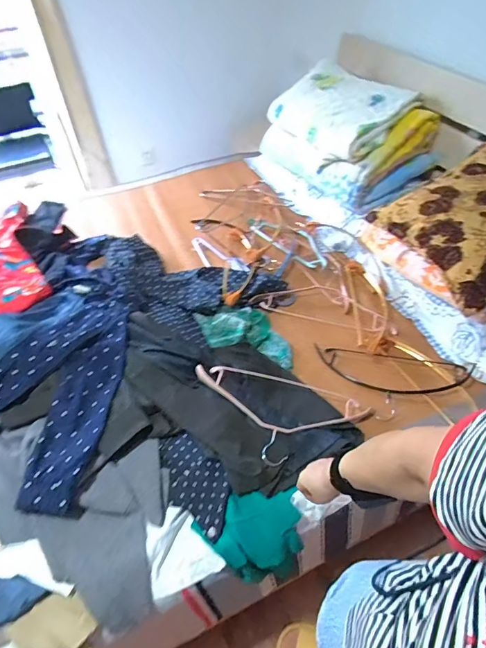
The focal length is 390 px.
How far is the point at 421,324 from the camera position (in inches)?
43.63

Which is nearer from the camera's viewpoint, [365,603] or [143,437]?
[365,603]

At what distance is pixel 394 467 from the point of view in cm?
40.0

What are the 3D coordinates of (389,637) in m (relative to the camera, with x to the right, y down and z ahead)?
(0.142, 0.305, 0.369)

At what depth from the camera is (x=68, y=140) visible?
2.10m

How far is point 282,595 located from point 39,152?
2.28 meters

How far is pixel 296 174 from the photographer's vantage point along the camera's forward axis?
4.855 feet

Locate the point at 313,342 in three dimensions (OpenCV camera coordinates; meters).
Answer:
(0.196, 0.053, 1.088)

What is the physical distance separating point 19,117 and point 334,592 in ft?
7.88

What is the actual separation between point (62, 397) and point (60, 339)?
0.487ft

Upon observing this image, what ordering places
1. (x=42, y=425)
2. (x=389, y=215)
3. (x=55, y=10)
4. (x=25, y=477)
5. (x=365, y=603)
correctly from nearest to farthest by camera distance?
(x=365, y=603)
(x=25, y=477)
(x=42, y=425)
(x=389, y=215)
(x=55, y=10)

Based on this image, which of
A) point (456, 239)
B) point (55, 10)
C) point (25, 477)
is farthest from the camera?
point (55, 10)

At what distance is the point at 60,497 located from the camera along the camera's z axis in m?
0.75

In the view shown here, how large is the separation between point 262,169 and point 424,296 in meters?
0.86

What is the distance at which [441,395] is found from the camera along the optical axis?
93.5 centimetres

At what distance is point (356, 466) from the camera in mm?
478

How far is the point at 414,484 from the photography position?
0.40m

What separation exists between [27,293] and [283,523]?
905 millimetres

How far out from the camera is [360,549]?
1.01 m

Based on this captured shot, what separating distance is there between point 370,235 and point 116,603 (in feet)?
3.77

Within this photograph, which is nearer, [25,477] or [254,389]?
[25,477]

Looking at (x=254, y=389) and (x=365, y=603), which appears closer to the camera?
(x=365, y=603)

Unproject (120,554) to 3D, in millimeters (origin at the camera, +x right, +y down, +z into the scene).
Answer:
(-233, 440, 737)
